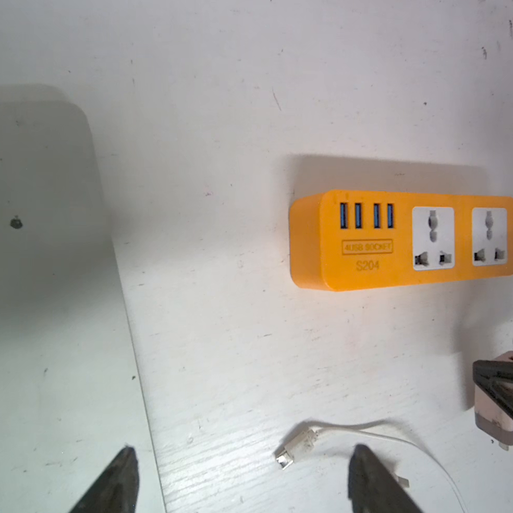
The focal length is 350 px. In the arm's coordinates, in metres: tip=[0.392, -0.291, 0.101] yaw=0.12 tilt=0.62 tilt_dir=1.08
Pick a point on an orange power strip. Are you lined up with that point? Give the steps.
Orange power strip: at (365, 239)
Where the gripper would land if it went straight down: (181, 377)
Error right in the image ≈ 0.091 m
Error up in the image ≈ 0.067 m
Image right, in the arm's axes = (cos(yaw), sin(yaw)) = (cos(0.12), sin(0.12)) = (0.993, 0.120)
Image up, in the arm's axes = (-sin(yaw), cos(yaw)) = (-0.120, 0.993)
Move = error right × image right + error up × image up = 0.091 × (0.993, 0.120) + 0.067 × (-0.120, 0.993) = (0.082, 0.077) m
Goal = tip + move = (0.392, -0.291) + (0.082, 0.077) = (0.474, -0.214) m
Length of the move = √(0.082² + 0.077²) = 0.112 m
Lined up (within 0.02 m)? 0.112 ≥ 0.02, so no
